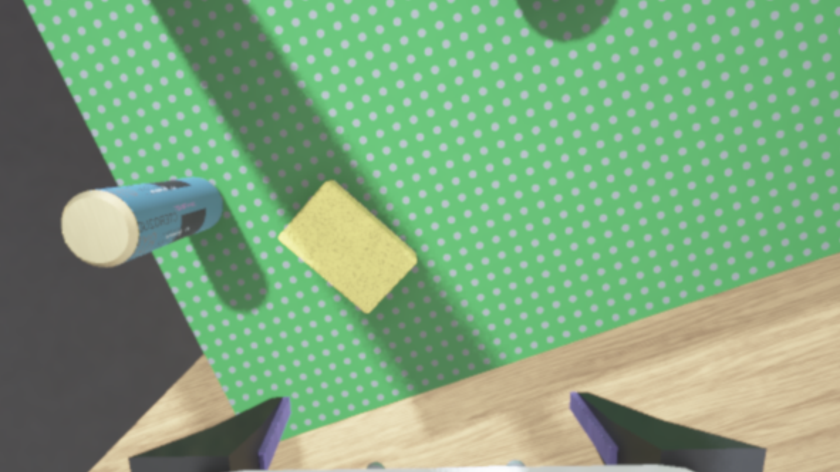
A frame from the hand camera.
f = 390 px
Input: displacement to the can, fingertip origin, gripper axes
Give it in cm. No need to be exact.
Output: left by 19 cm, then up by 5 cm, then forward by 13 cm
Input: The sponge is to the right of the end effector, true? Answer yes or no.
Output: no
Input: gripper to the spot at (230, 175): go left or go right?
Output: left
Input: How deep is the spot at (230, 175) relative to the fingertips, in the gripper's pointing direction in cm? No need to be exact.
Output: 25 cm
